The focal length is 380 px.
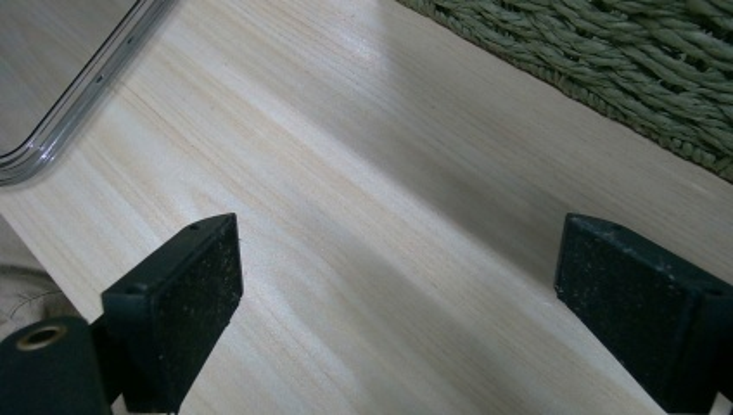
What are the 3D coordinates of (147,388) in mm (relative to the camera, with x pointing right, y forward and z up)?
(-36, 61, -30)

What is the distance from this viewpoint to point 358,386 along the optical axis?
0.403ft

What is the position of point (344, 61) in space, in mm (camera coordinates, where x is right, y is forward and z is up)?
(-8, 152, 59)

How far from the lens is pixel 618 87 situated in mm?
113

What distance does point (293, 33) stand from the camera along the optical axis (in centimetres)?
16.0

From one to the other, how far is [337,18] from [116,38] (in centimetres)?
10.9

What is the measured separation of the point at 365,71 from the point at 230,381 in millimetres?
125

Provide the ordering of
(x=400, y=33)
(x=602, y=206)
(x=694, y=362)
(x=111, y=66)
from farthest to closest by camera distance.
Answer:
(x=111, y=66)
(x=400, y=33)
(x=602, y=206)
(x=694, y=362)

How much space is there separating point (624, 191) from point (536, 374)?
0.07 metres

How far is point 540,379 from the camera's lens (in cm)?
11.4

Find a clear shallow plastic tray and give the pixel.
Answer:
(78,94)

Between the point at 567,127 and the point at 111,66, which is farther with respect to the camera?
the point at 111,66

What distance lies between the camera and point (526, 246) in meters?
0.12

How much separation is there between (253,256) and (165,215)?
43mm

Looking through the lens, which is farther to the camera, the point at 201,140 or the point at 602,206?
the point at 201,140

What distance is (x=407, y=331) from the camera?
12.4 cm

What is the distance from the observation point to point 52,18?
18.9cm

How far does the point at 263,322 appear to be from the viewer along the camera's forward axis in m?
0.13
